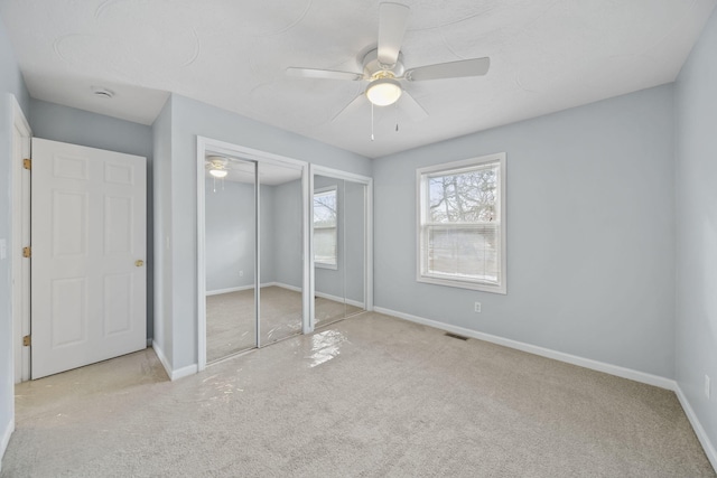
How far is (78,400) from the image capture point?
223cm

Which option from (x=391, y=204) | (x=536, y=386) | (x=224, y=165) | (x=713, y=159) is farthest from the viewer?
(x=391, y=204)

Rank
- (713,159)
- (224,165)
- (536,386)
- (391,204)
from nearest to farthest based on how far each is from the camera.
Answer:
1. (713,159)
2. (536,386)
3. (224,165)
4. (391,204)

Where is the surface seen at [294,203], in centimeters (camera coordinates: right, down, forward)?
(-80, -44, 361)

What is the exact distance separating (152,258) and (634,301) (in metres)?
4.78

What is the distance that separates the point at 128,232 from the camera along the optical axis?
305 cm

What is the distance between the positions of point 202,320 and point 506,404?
2666mm

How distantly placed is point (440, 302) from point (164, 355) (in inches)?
125

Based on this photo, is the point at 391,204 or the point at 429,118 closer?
the point at 429,118

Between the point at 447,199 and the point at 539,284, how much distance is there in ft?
4.84

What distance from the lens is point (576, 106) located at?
9.20 feet

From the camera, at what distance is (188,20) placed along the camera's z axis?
5.55 ft

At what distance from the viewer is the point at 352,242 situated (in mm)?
4430

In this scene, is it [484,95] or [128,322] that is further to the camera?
[128,322]

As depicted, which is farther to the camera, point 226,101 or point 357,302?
point 357,302

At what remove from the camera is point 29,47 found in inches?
76.7

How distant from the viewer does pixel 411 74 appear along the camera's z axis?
1880mm

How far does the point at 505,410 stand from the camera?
6.95ft

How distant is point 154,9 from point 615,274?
12.9ft

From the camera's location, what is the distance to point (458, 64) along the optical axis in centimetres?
171

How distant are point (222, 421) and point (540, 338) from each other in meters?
3.05

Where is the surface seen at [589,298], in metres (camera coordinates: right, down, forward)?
(2.19, 0.56, 2.77)

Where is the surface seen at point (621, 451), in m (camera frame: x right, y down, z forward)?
(1.55, 1.26, 1.72)
